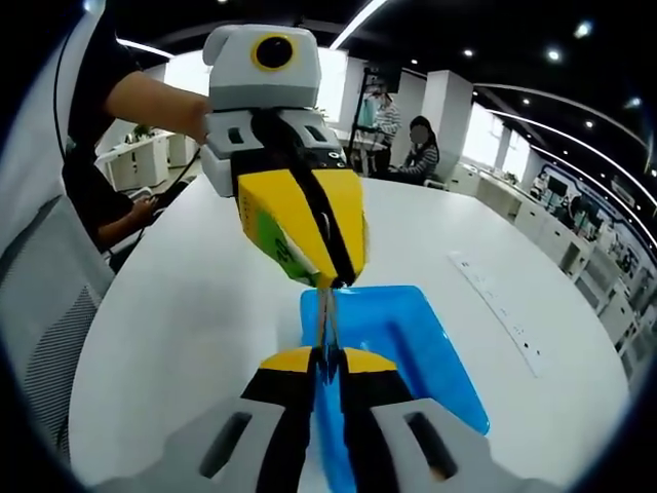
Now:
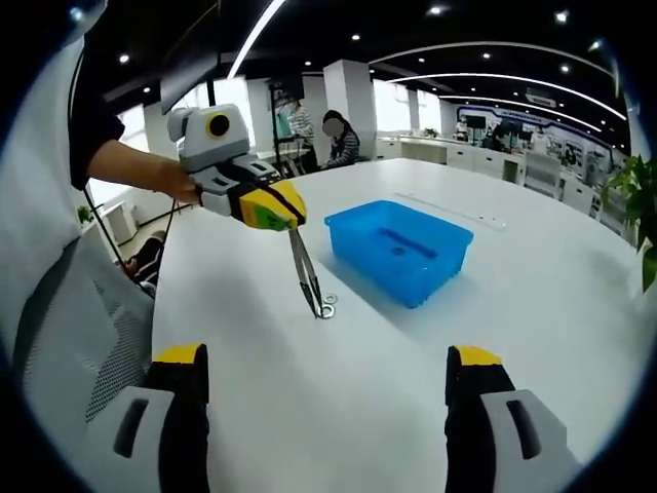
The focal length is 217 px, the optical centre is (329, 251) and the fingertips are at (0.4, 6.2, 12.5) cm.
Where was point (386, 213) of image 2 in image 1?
[408, 305]
